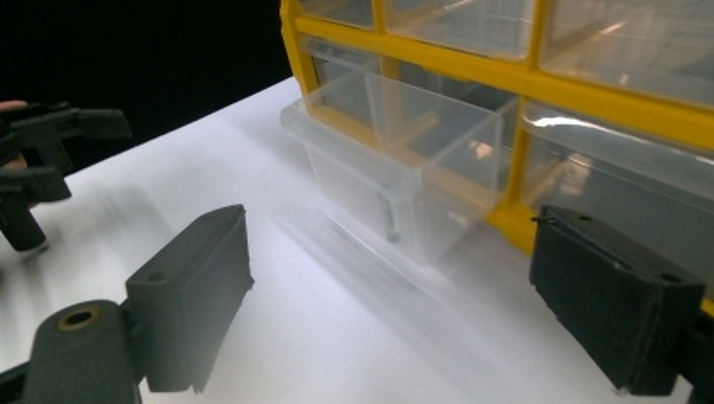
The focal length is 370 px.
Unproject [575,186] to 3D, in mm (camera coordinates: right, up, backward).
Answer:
(129, 9, -214)

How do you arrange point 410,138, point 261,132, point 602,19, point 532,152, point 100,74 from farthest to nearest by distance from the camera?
point 100,74 > point 261,132 > point 410,138 > point 532,152 > point 602,19

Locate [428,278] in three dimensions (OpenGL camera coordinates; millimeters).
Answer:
(49, -52, -248)

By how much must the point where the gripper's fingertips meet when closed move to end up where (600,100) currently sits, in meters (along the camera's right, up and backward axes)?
(0.103, 0.053, -0.054)

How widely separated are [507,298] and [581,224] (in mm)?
161

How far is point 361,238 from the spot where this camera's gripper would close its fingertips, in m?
0.17

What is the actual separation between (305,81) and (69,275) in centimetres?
27.9

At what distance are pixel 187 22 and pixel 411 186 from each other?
0.74m

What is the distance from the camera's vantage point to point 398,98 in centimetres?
26.1

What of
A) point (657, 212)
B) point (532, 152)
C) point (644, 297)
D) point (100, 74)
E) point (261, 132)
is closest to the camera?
point (644, 297)

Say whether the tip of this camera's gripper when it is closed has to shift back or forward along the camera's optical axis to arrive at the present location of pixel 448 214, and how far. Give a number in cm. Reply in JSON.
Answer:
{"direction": "forward", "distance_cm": 10.1}

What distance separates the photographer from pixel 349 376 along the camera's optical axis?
0.685ft

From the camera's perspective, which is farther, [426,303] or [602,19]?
[426,303]

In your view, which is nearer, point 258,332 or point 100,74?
point 258,332

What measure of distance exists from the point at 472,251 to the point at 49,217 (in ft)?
1.35

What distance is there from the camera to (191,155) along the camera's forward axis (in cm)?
42.1

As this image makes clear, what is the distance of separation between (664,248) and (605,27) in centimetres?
11.6

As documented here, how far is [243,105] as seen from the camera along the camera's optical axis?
1.647 feet

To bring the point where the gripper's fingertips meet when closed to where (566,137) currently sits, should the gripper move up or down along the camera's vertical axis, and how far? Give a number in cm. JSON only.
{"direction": "up", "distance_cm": 3.9}

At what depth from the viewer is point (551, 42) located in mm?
177

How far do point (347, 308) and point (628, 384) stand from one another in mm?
185

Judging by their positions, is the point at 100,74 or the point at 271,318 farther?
the point at 100,74

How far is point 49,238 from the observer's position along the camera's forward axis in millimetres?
347

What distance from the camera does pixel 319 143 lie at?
0.22 metres

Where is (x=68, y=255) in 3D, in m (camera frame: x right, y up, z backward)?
(-0.258, -0.048, -0.324)

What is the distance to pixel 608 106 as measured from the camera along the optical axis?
164mm

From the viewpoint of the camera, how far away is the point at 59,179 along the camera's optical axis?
233 millimetres
